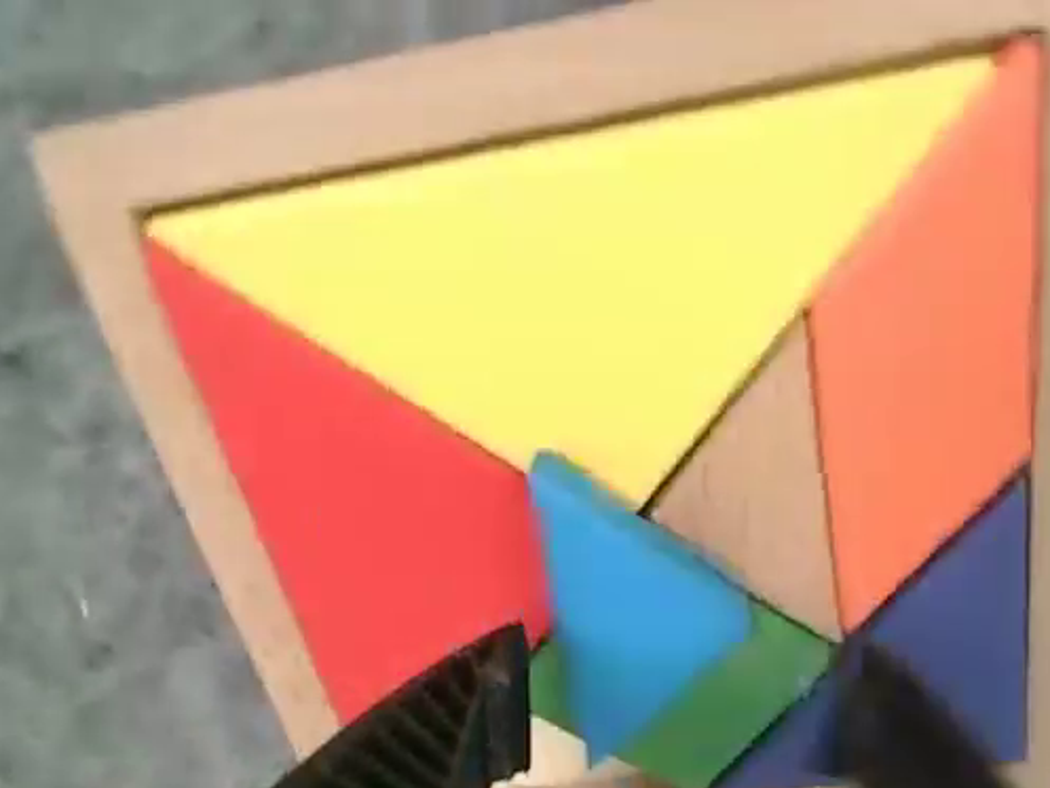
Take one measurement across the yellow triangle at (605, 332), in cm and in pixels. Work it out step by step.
Physical size ≈ 5.1 cm
Endpoints: (567, 136), (639, 501)
Size in pixels = √((639 - 567)² + (501 - 136)²) = 372 px
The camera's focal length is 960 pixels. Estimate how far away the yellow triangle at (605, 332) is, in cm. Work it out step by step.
Distance = focal length · physical size / size in pixels = 960 · 5.1 / 372 = 13.2 cm
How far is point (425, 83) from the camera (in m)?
0.114
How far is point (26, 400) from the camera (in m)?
0.141
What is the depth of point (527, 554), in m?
0.144
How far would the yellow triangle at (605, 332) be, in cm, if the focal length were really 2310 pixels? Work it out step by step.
Distance = focal length · physical size / size in pixels = 2310 · 5.1 / 372 = 31.7 cm
